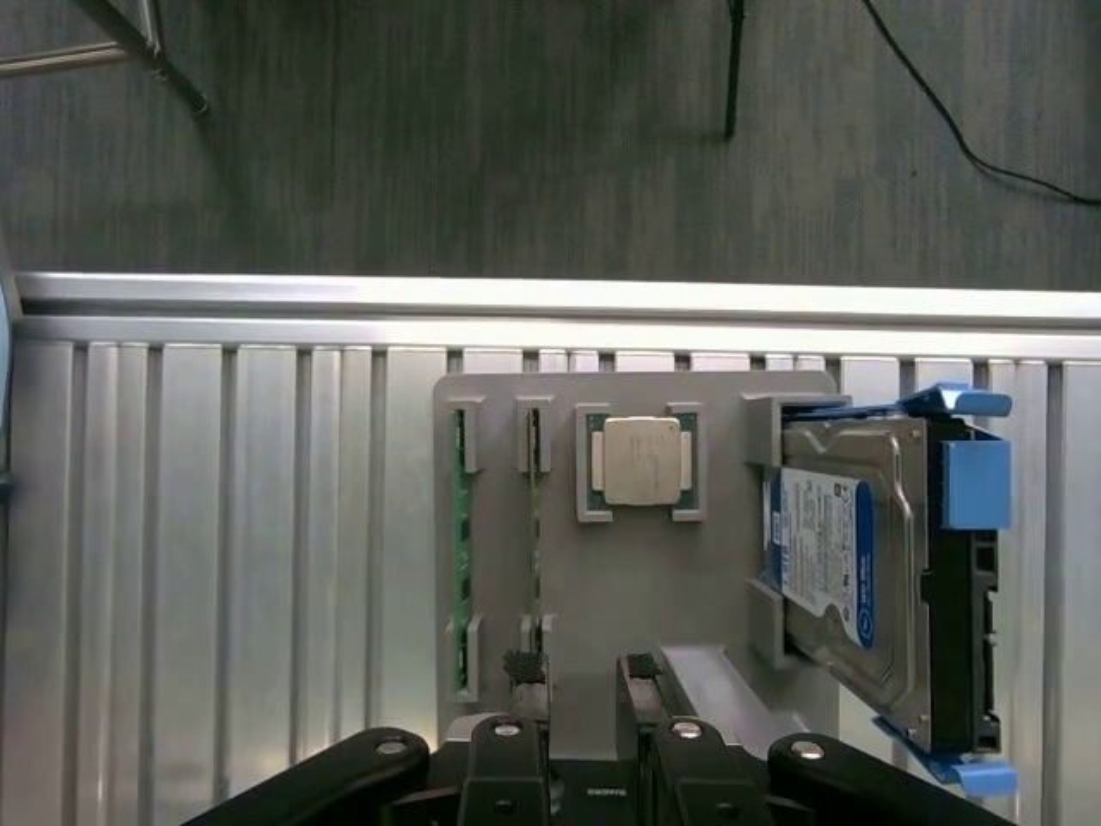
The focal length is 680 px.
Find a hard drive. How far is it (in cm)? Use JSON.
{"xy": [885, 589], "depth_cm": 22.3}
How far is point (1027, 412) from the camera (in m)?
0.359
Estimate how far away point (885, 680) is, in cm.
22.3
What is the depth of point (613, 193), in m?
1.216
